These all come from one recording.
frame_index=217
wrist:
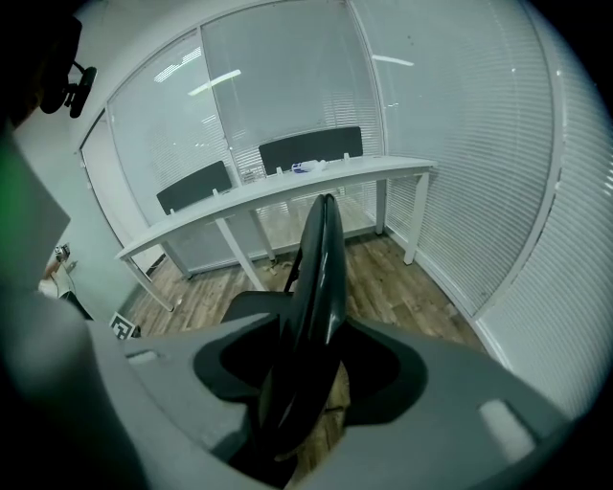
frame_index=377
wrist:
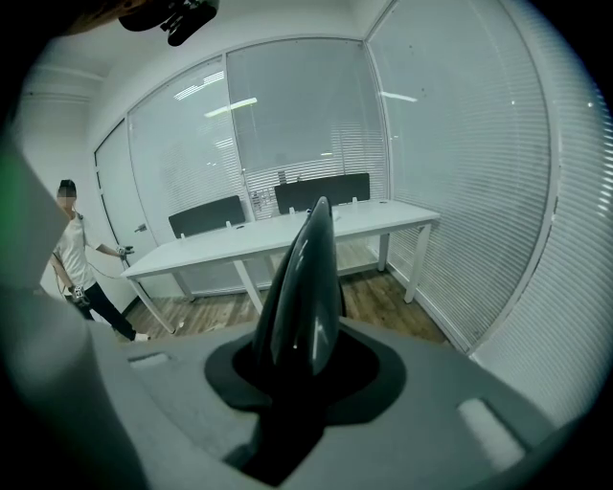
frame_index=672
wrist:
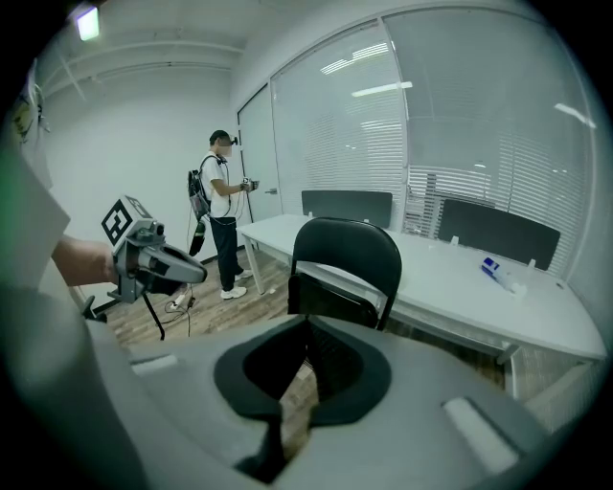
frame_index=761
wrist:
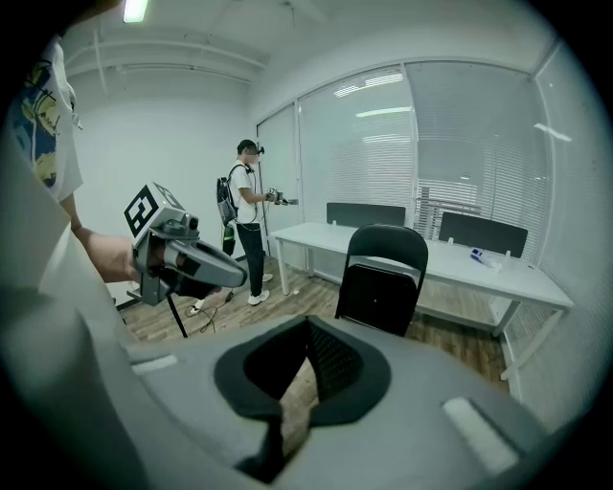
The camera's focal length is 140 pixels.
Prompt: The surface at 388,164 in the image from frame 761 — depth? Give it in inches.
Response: about 41.6 inches

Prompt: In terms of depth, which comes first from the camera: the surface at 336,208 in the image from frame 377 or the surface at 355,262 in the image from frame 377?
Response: the surface at 336,208 in the image from frame 377

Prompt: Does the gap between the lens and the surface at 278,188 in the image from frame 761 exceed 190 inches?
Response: no

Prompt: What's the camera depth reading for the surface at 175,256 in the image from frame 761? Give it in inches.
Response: about 5.3 inches

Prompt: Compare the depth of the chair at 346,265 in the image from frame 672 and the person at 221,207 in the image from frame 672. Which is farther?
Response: the person

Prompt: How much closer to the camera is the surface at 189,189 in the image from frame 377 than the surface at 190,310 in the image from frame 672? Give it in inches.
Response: 8.1 inches

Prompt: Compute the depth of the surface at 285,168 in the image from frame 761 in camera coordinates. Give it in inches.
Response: about 71.1 inches

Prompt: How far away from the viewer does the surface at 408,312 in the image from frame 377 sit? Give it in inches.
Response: about 37.1 inches

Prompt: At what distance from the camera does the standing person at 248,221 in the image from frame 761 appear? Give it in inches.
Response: about 48.9 inches

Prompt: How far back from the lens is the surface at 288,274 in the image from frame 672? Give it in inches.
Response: about 70.2 inches

